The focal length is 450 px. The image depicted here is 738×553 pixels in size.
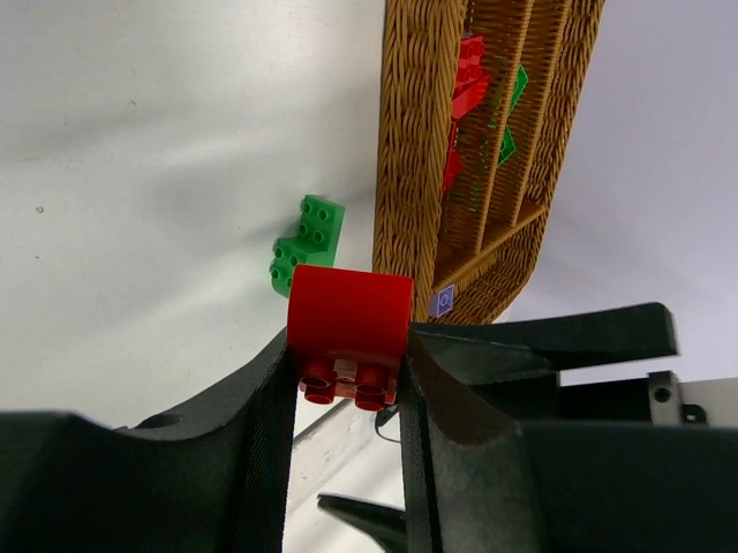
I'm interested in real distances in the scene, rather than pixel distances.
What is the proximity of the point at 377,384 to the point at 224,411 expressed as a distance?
5.2 cm

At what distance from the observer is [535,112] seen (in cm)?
44.6

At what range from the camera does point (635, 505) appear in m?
0.03

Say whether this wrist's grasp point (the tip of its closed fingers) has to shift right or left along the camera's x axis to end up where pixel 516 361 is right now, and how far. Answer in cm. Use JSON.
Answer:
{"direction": "right", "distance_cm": 7.0}

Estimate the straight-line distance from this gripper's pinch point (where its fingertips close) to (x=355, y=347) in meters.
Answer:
0.03

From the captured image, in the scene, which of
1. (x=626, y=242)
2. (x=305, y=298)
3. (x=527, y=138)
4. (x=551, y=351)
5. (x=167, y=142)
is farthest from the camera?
(x=626, y=242)

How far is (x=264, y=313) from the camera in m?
0.34

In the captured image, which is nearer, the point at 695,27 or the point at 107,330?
the point at 107,330

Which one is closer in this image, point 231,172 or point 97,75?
point 97,75

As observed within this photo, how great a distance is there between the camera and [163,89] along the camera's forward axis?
0.716ft

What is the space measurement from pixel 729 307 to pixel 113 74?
2.394 feet

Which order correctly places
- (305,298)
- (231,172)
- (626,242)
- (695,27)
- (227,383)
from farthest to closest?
(626,242) → (695,27) → (231,172) → (305,298) → (227,383)

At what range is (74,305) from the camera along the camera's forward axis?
0.740ft

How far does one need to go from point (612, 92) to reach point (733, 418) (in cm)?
54.6

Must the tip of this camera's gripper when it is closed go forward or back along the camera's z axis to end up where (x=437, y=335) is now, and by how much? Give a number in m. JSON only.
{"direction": "forward", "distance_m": 0.038}

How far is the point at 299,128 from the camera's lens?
0.29m

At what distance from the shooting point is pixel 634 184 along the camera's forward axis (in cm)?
60.9

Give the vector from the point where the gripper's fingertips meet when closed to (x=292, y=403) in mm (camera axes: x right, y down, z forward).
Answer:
(-15, 18, -21)

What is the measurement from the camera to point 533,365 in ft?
0.64

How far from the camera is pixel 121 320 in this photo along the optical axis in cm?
24.9

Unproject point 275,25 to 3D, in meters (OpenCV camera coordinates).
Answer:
(-0.052, -0.143, 0.252)

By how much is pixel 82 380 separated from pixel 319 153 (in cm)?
20.2

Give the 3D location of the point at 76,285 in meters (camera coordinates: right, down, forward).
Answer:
(-0.145, 0.003, 0.223)

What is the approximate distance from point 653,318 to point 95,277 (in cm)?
25.6

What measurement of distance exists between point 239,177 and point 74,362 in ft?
0.45

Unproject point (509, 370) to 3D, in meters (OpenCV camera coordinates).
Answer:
(0.064, 0.041, 0.203)

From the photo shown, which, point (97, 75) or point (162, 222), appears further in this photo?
point (162, 222)
